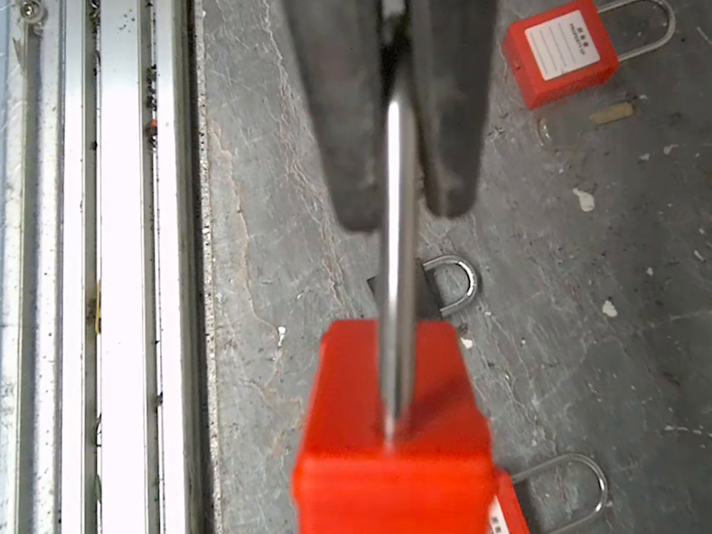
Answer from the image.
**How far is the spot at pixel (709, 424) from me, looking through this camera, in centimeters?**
I'd say 28.6 centimeters.

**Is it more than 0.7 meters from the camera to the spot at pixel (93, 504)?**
No.

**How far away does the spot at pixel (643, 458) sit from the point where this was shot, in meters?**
That's 0.287 meters.

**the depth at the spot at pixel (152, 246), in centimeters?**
31.9 centimeters from the camera.

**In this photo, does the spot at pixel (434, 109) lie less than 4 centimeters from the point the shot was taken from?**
No.

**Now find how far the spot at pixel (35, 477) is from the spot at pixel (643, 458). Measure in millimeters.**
They're about 285 millimeters apart.

